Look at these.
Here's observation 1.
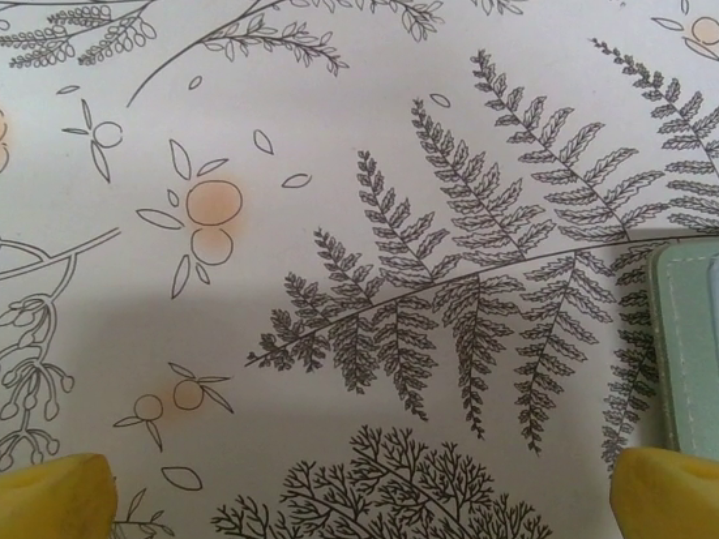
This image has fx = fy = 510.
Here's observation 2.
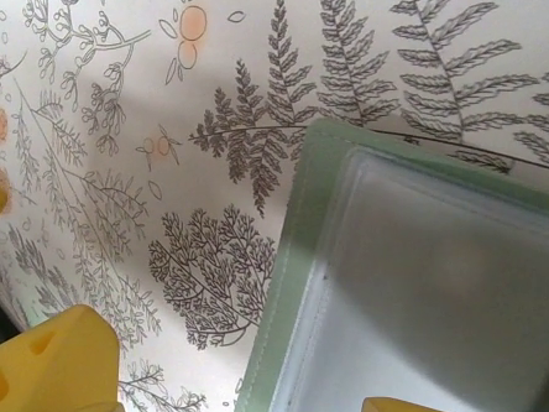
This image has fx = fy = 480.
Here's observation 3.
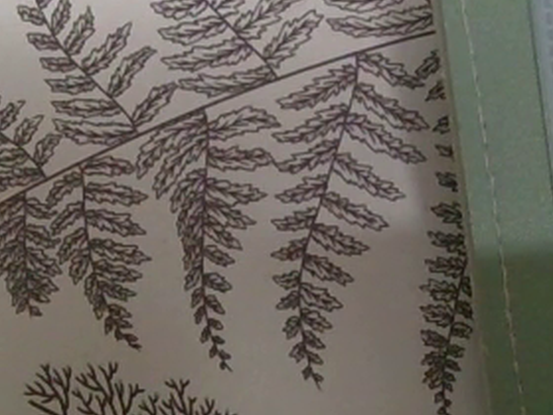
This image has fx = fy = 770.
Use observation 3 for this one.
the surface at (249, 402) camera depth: 10.7 cm
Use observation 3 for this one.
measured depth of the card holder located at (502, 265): 10.0 cm
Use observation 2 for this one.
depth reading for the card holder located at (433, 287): 11.0 cm
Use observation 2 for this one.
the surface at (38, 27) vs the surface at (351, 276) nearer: the surface at (351, 276)
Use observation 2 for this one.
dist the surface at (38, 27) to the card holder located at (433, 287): 21.3 cm
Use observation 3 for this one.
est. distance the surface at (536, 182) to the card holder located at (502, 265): 1.2 cm
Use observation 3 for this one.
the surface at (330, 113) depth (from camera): 10.8 cm
